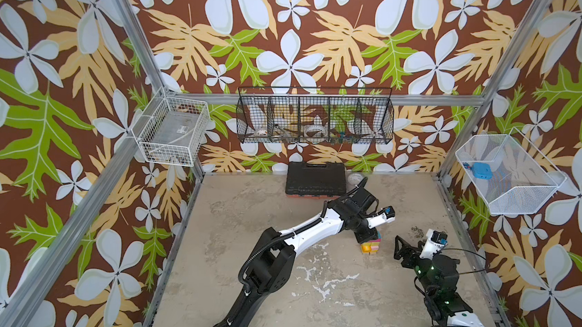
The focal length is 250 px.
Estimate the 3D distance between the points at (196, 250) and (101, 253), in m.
0.34
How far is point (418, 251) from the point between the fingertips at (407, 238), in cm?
10.3
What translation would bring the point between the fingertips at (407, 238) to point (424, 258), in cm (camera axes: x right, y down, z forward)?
1.1, 4.3, -10.1
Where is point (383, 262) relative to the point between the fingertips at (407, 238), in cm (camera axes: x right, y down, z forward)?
-4.8, 10.6, 10.2
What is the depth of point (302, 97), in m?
0.92
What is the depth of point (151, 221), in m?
0.88
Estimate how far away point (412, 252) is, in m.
0.74
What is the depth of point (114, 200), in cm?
72.0
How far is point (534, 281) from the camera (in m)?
0.74
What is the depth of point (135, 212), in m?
0.80
